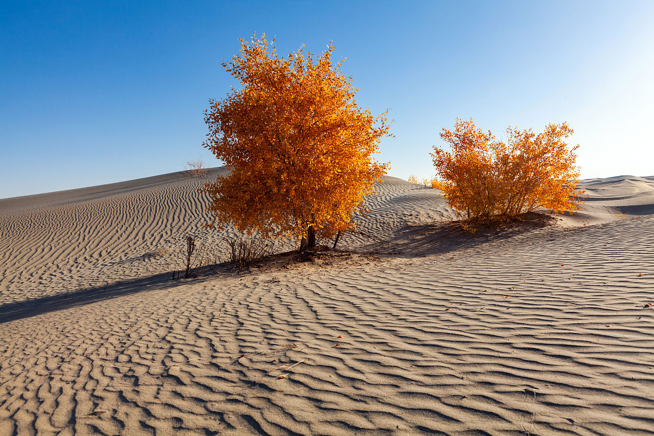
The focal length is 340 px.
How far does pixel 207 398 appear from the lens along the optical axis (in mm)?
3113

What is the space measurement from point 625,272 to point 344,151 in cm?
598

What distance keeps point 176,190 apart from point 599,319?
2336cm

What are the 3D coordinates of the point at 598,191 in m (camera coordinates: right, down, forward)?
(18.72, -1.86, 23.19)

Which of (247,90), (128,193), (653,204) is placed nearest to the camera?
(247,90)

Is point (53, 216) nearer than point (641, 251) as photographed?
No

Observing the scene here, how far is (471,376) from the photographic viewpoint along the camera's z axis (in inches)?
117

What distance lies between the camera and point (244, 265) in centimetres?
930

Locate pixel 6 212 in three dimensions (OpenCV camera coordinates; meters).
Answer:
(-20.31, -0.33, 21.34)

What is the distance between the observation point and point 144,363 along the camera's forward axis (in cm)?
400

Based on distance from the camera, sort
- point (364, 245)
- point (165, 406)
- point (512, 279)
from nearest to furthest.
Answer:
point (165, 406)
point (512, 279)
point (364, 245)

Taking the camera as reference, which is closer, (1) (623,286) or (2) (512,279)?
(1) (623,286)

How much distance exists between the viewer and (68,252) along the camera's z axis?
13812 millimetres

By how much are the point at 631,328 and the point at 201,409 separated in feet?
14.3

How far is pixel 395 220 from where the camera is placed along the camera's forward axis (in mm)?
15359

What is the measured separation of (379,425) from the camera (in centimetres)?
251

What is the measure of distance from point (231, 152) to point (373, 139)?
144 inches

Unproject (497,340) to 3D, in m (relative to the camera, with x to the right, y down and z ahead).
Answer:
(1.85, 1.33, 3.65)

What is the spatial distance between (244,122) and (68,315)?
5472 mm

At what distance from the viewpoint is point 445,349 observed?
3566 mm

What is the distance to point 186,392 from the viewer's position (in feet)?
10.7

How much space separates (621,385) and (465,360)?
115cm

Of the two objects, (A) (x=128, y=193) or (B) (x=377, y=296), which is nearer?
(B) (x=377, y=296)
